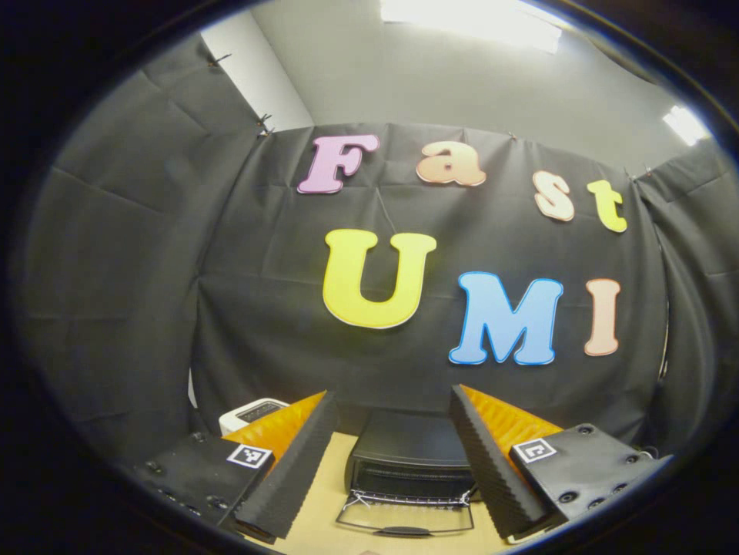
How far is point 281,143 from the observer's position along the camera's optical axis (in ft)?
3.09

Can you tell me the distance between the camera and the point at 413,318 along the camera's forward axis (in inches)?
27.67

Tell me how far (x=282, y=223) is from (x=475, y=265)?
2.250 feet

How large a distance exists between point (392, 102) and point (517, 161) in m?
1.61

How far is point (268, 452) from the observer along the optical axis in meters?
0.07

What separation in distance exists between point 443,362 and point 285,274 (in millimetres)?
597

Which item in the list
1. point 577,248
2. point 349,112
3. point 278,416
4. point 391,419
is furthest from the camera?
point 349,112

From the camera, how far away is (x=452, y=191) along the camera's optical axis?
76.4 cm

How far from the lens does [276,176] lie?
0.91m

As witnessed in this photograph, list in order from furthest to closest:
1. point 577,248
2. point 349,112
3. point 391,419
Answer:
point 349,112 > point 577,248 > point 391,419

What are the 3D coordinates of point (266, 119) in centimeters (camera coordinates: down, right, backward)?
(-109.6, -64.9, -111.9)

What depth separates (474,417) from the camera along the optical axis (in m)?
0.10

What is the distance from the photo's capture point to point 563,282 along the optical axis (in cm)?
63.3

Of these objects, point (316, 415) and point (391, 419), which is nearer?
point (316, 415)

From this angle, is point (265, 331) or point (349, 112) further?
point (349, 112)

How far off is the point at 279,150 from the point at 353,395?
116.0cm

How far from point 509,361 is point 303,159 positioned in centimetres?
114.8

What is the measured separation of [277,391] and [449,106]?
2.50 m

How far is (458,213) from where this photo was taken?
2.450 ft

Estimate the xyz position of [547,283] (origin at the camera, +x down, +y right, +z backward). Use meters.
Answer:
(0.016, 0.568, -0.640)

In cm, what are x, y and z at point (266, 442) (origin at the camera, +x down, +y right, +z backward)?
(8.2, -4.8, -7.9)

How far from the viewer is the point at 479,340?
0.66 meters

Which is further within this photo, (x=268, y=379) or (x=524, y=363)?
(x=268, y=379)
